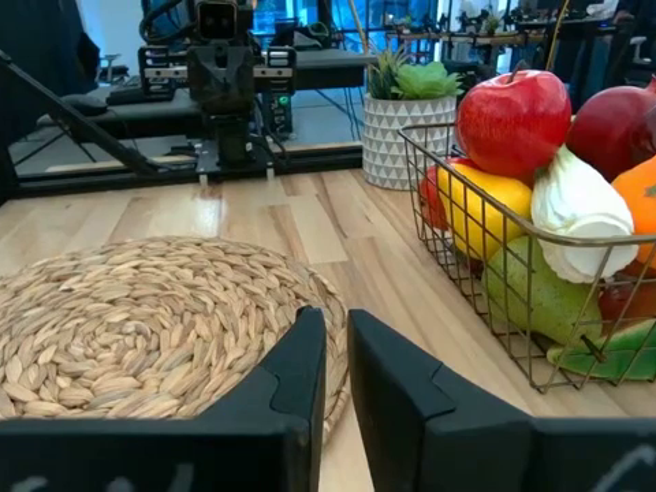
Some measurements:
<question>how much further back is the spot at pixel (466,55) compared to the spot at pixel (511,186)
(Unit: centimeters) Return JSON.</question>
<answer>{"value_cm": 375.3}</answer>
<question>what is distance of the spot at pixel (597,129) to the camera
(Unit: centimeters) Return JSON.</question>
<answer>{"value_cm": 38.0}</answer>
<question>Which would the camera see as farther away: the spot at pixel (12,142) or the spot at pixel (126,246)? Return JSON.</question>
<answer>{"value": "spot at pixel (12,142)"}</answer>
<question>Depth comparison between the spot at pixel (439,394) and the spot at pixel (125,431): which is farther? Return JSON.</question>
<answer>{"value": "spot at pixel (439,394)"}</answer>
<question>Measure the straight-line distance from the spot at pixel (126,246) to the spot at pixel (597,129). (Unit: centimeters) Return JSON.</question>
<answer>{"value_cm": 47.1}</answer>
